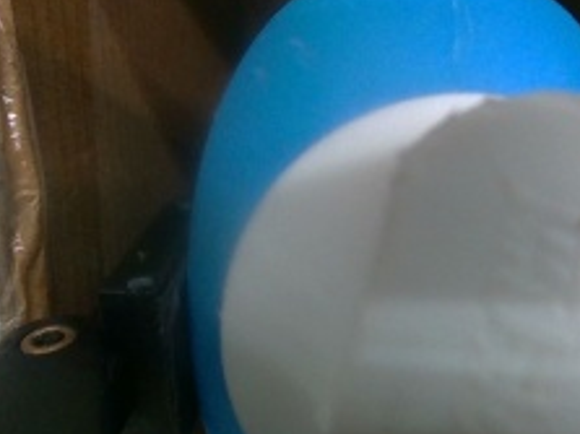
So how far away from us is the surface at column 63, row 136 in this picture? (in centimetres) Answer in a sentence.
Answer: Seen from the camera, the surface at column 63, row 136 lies at a depth of 8.6 cm.
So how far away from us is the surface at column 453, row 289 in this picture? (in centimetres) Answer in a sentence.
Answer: Seen from the camera, the surface at column 453, row 289 lies at a depth of 5.9 cm.
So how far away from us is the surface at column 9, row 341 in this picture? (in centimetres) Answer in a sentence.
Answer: Seen from the camera, the surface at column 9, row 341 lies at a depth of 7.3 cm.
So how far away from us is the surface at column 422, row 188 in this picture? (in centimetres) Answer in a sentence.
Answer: Seen from the camera, the surface at column 422, row 188 lies at a depth of 5.9 cm.
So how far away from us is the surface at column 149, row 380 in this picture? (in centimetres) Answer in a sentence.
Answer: Seen from the camera, the surface at column 149, row 380 lies at a depth of 7.7 cm.
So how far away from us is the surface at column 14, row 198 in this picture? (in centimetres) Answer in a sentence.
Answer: Seen from the camera, the surface at column 14, row 198 lies at a depth of 8.5 cm.
